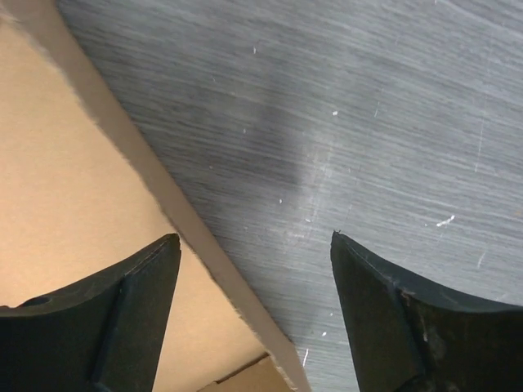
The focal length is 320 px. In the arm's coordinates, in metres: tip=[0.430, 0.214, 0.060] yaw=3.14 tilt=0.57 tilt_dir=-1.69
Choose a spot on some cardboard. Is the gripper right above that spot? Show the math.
Cardboard: at (87, 195)
Going straight down, the gripper lands at: (248, 207)
Gap right in the picture ≈ -0.091 m
Gap up in the picture ≈ 0.010 m
Picture right, in the arm's axes = (cos(yaw), sin(yaw)) = (cos(3.14), sin(3.14)) = (-1.000, 0.002)
Picture up, in the arm's axes = (-sin(yaw), cos(yaw)) = (-0.002, -1.000)
Move = gap right * picture right + gap up * picture up = -0.091 * (-1.000, 0.002) + 0.010 * (-0.002, -1.000) = (0.091, -0.010) m
New position = tip + move = (0.430, 0.214) + (0.091, -0.010) = (0.521, 0.204) m
Length of the move = sqrt(0.091^2 + (-0.010)^2) = 0.092 m
Lined up (within 0.02 m)? 0.092 >= 0.02, so no
